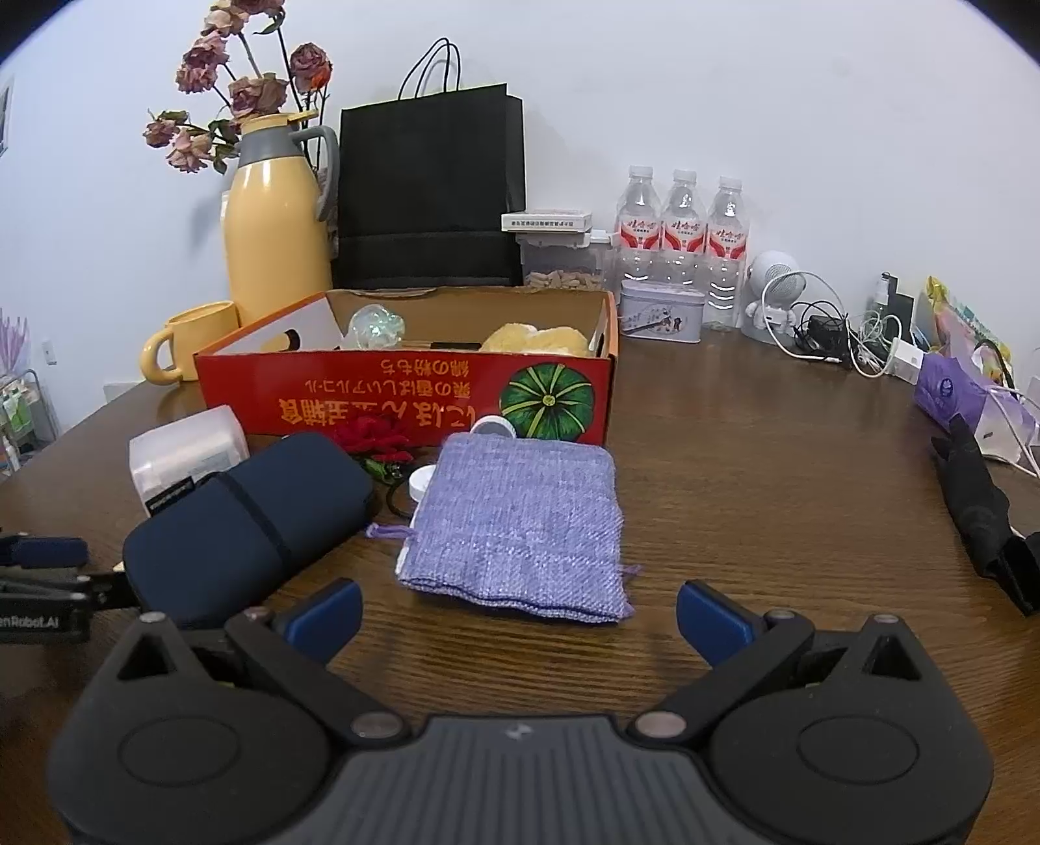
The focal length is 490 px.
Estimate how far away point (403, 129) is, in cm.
52.0
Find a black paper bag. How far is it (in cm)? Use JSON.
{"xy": [431, 171], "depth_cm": 54.3}
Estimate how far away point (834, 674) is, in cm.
6.1
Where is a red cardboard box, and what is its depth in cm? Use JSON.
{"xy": [283, 374], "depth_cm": 31.6}
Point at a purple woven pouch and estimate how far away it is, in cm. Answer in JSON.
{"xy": [518, 523], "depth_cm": 21.2}
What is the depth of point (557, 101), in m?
0.55
